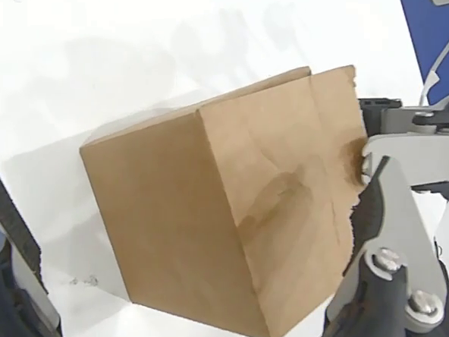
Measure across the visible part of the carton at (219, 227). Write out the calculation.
Physical size ≈ 11.5 cm
Endpoints: (116, 262), (359, 181)
Size in pixels = sqrt((359 - 116)^2 + (262 - 181)^2) = 256 px
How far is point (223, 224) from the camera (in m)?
0.117
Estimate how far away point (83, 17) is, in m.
0.183
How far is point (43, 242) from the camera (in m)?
0.155
